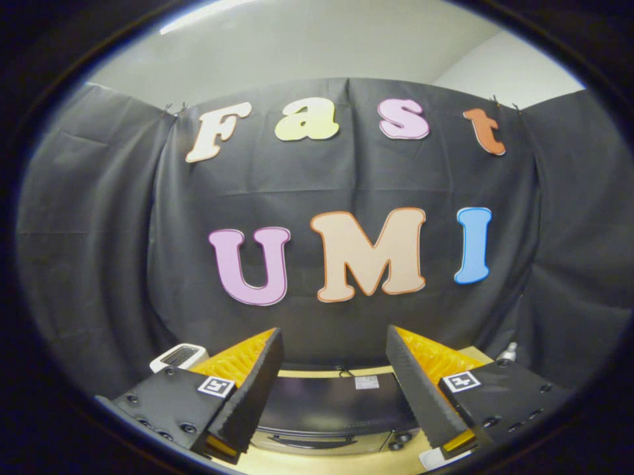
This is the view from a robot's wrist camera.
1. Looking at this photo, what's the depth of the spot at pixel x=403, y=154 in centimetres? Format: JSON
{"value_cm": 69.0}
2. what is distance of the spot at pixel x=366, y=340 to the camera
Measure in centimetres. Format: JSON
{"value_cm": 68.6}
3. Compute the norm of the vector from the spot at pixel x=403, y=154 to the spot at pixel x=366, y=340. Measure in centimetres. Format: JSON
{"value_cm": 79.4}
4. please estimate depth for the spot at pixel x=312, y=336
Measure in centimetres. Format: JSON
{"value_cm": 70.7}
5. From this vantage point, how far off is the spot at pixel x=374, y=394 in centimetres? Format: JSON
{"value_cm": 34.0}
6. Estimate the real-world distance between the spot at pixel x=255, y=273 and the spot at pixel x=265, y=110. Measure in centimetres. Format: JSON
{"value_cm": 76.6}
